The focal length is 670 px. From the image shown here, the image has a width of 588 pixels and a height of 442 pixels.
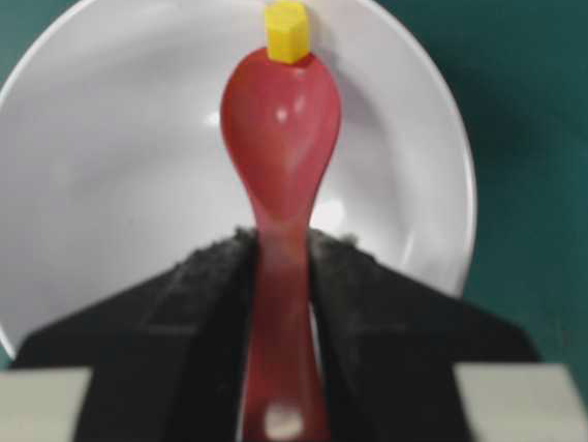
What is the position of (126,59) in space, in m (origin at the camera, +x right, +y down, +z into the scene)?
(-0.055, -0.053, 0.220)

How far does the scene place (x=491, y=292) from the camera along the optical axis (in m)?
0.256

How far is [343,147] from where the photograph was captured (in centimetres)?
24.2

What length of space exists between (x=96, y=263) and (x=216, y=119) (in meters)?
0.069

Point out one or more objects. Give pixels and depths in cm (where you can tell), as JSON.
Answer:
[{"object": "yellow hexagonal prism block", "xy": [286, 29]}, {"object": "spoon", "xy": [280, 173]}, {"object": "bowl", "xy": [91, 173], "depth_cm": 24.3}]

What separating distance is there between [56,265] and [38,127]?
0.048 meters

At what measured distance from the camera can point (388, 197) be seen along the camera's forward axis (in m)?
0.232

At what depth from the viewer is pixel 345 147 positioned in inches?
9.52

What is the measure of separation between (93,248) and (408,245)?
114 mm

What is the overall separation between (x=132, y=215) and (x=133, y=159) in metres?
0.022

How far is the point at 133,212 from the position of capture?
0.257 metres

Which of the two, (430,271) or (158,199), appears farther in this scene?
(158,199)

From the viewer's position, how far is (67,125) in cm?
22.7

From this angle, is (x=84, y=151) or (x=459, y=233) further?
(x=84, y=151)

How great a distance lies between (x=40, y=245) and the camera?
229 millimetres

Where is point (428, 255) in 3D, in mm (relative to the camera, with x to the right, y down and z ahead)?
(41, 10, 206)

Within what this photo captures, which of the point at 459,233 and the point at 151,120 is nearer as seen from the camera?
the point at 459,233

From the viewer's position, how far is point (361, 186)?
0.242 m
